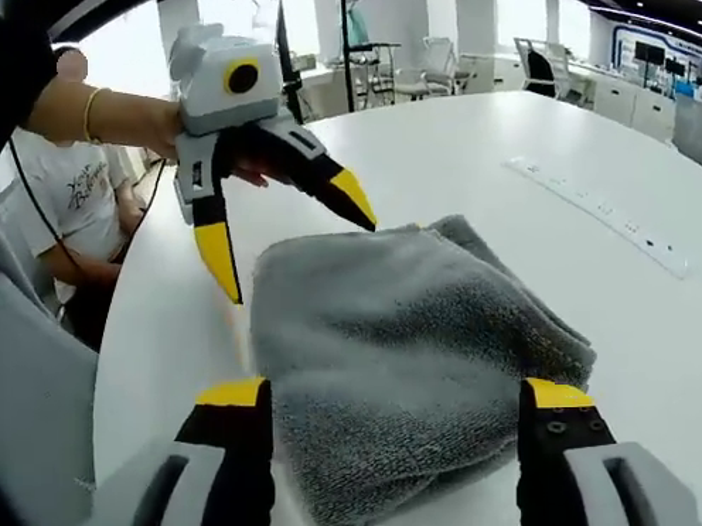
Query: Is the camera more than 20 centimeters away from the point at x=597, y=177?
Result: Yes.
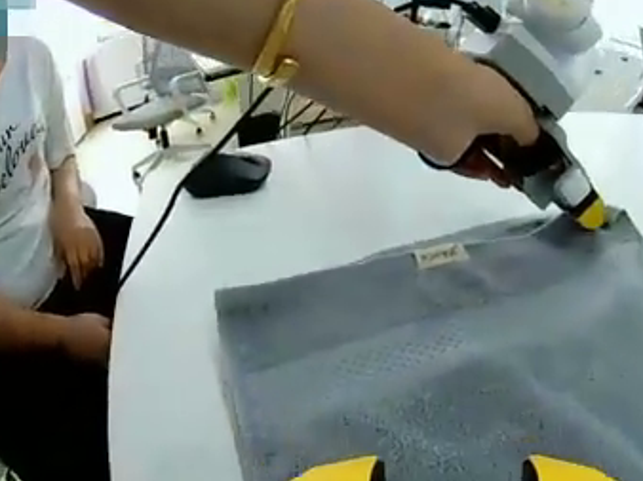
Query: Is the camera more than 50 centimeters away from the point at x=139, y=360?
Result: No.
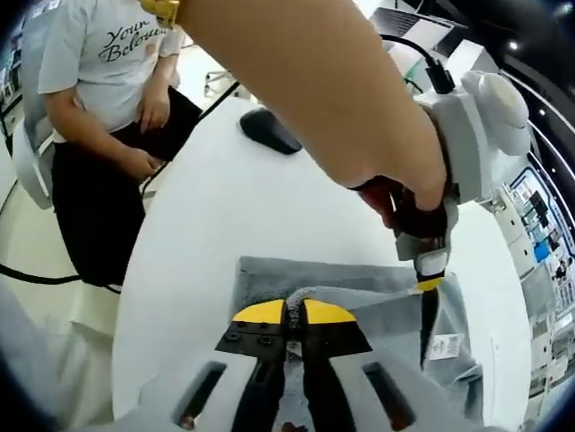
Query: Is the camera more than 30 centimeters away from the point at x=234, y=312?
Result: No.
